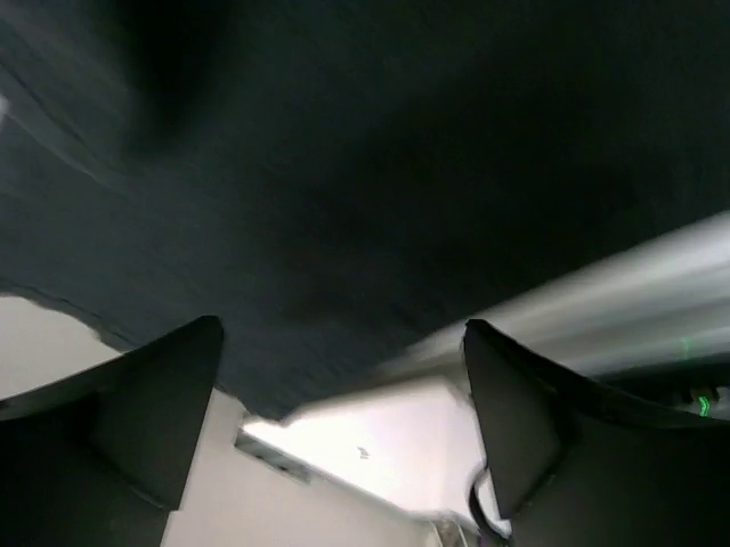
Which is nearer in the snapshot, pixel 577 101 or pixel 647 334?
pixel 577 101

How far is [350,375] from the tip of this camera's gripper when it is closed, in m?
0.106

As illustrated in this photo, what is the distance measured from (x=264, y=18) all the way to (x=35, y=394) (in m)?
0.098

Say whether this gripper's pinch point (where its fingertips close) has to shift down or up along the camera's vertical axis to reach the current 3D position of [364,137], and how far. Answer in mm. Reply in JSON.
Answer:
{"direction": "up", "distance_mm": 58}

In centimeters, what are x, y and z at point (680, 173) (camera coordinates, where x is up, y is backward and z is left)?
(2.8, -12.3, -8.8)

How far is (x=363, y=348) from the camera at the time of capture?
0.224 metres

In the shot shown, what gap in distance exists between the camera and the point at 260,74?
123 mm

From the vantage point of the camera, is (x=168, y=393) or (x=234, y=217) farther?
(x=234, y=217)

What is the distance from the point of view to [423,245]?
16.2cm

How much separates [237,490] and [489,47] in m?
0.369

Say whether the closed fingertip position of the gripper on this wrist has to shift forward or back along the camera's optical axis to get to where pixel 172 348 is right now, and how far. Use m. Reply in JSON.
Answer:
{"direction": "back", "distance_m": 0.037}

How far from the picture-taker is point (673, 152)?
119 millimetres

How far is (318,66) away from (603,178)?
8.6 cm

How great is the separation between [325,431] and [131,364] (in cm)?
23.6

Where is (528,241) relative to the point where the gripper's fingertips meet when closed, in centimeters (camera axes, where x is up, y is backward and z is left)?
(2.9, -0.1, -6.1)

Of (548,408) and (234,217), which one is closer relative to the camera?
(548,408)

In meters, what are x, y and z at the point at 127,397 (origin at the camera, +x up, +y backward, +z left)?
(-0.025, -0.090, 0.048)

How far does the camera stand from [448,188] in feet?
0.463

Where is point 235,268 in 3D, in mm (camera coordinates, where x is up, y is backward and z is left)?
(4, -193, 55)

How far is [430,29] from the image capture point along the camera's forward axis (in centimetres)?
10.7

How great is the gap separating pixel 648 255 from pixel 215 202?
153mm

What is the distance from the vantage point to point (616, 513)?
0.064 meters

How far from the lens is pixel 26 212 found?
19.1 cm

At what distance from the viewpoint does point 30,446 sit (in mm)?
64

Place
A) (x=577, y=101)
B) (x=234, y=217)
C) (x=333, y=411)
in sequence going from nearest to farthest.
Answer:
(x=577, y=101) < (x=234, y=217) < (x=333, y=411)

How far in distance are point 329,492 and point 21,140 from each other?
0.382 metres

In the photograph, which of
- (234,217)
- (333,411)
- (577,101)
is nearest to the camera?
(577,101)
